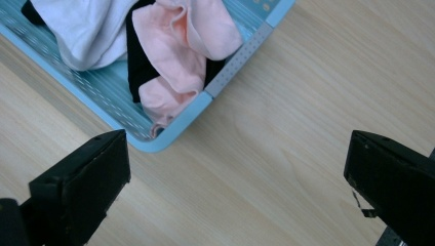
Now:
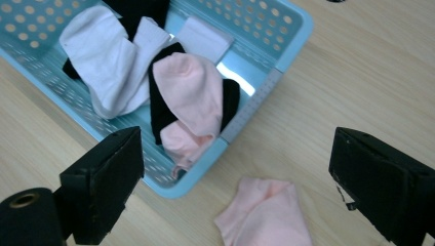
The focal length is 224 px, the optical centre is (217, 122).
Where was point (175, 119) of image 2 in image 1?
[156, 75]
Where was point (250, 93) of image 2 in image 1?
hidden
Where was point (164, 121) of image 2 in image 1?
[143, 77]
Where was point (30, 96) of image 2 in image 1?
out of view
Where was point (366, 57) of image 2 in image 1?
[353, 27]
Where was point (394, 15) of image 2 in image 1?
out of view
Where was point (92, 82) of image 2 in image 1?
[59, 28]
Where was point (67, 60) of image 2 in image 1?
[26, 2]
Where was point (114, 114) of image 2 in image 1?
[86, 66]
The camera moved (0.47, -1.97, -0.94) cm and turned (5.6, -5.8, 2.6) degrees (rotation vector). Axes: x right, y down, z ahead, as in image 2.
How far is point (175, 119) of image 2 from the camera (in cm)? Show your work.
Same point in image 1: (156, 75)
Lens distortion: small
Corrected for the turn = (156, 75) rotated by (-5.6, 5.8, -2.6) degrees = (179, 100)
Disparity in y = 100 - 119 = -19 px
Pixels from centre = 100 - 122 = -22 px
Depth = (focal length * move down - pixels from centre * move ahead) / disparity = (224 * (-1.97) - (-22) * (-0.94)) / (-19) = (-441.28 - 20.68) / (-19) = -461.96 / (-19) = 24.3 cm
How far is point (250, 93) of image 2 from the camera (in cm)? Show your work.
Same point in image 1: hidden, so can't triangulate
Depth: about 27.8 cm
